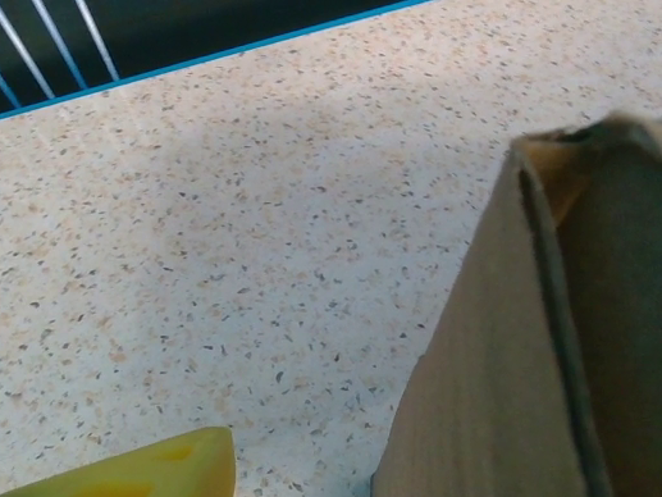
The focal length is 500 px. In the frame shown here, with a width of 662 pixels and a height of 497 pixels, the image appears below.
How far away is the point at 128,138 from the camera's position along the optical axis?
25.1 centimetres

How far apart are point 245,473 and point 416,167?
15.6 centimetres

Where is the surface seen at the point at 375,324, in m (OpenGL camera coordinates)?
(0.018, -0.031, -0.203)

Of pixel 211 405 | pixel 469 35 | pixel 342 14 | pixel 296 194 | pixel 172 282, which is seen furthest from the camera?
pixel 342 14

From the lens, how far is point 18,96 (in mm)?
272

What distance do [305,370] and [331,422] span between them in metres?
0.022

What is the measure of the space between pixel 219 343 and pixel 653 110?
0.812ft

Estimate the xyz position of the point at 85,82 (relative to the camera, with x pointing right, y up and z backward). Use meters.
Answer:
(-0.139, 0.093, -0.282)

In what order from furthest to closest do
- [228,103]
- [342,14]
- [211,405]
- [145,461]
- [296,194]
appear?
[342,14] → [228,103] → [296,194] → [211,405] → [145,461]

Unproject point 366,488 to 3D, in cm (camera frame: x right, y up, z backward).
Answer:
(1.3, -8.5, -17.2)

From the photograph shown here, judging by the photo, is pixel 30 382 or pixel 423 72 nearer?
pixel 30 382

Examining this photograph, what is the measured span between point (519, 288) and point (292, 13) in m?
0.283

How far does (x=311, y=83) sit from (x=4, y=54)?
0.157 metres

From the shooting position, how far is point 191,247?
220 mm

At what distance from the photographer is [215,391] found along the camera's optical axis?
18.9 cm

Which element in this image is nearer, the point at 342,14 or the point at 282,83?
the point at 282,83

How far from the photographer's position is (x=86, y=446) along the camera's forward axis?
178 mm

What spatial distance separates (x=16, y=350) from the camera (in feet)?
0.644

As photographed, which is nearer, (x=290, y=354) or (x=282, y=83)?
(x=290, y=354)

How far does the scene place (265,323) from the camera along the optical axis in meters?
0.203

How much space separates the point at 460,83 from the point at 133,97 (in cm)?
17.4

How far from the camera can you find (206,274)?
0.702 ft

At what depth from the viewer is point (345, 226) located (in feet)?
0.743
